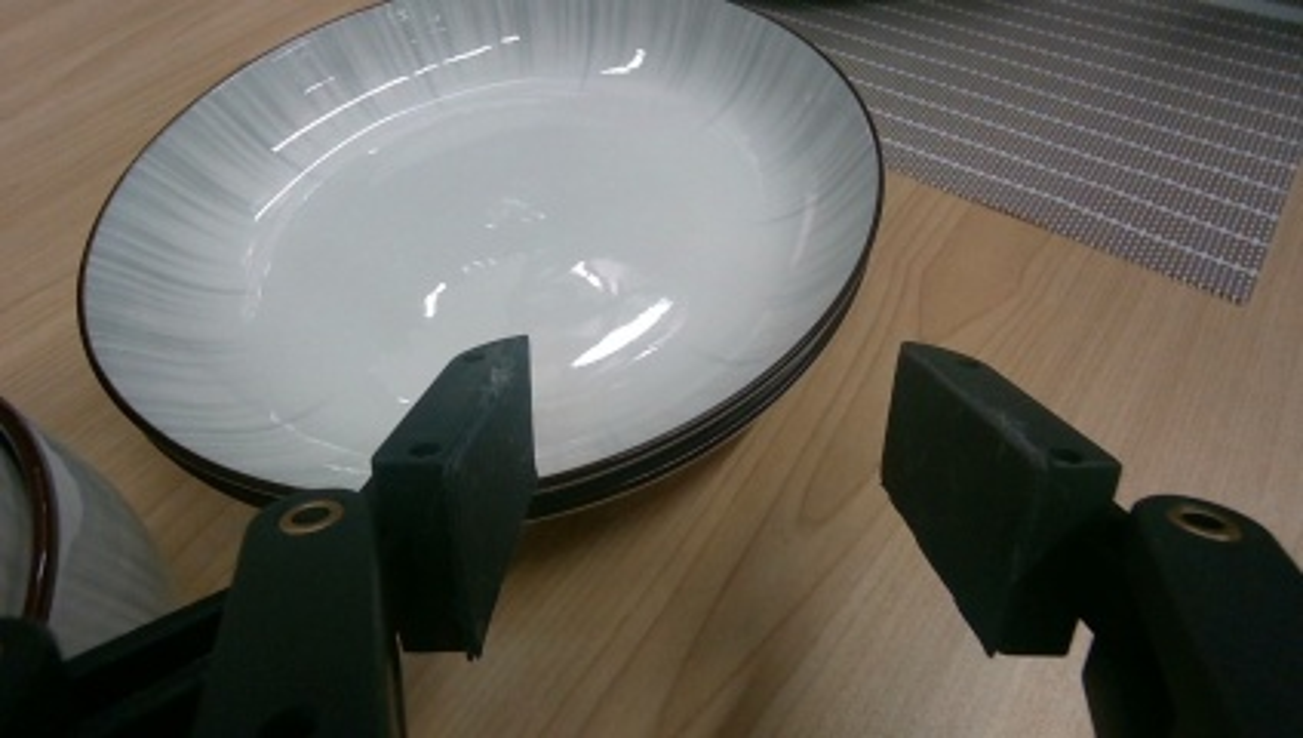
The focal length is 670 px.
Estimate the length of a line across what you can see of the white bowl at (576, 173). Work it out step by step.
Real span ≈ 16.8 cm
Opposite edges: (86, 250), (867, 241)
Apparent span = √((867 - 86)² + (250 - 241)²) = 781 px
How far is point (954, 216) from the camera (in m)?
0.19
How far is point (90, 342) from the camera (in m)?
0.13
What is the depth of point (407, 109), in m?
0.21
